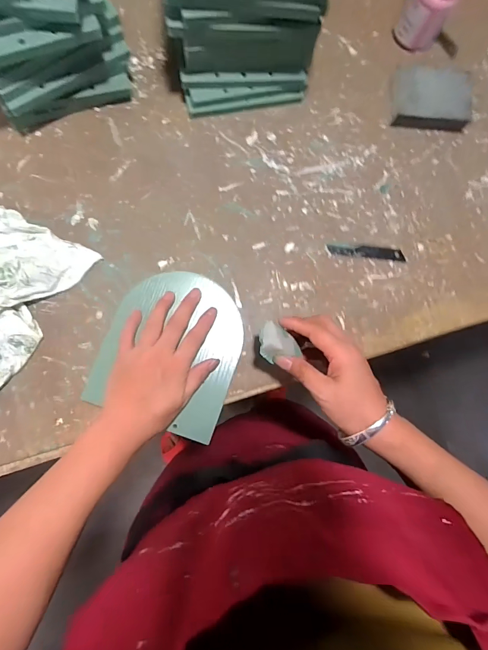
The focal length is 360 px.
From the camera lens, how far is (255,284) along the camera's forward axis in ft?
1.407

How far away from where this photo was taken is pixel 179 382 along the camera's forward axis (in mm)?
367

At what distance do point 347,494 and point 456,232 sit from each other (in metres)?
0.393

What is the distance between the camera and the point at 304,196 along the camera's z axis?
1.462 feet

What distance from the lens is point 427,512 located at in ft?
0.710

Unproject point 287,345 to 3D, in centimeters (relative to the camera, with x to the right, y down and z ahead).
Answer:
(4.4, 2.0, 36.1)

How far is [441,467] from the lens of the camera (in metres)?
0.310

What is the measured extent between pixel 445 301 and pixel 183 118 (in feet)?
1.311

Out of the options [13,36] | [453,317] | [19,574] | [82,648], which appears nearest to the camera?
[82,648]

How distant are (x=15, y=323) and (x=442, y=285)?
504mm

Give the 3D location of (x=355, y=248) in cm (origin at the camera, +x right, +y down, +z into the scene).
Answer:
(13.8, -9.5, 44.4)

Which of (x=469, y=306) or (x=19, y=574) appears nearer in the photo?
(x=19, y=574)

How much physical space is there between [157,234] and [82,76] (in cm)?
18.9

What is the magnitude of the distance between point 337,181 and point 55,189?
0.345 meters

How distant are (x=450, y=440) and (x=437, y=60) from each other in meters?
1.251

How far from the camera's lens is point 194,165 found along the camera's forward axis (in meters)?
0.439

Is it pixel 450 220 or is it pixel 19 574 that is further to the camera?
pixel 450 220

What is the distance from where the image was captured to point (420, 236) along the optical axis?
0.455 meters

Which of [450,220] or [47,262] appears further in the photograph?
[450,220]

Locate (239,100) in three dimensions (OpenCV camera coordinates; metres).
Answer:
(-0.006, -0.279, 0.441)

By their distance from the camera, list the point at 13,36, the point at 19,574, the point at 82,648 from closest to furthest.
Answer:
the point at 82,648 → the point at 19,574 → the point at 13,36

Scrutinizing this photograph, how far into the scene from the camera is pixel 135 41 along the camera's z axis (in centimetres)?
45.3

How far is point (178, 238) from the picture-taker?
0.427m
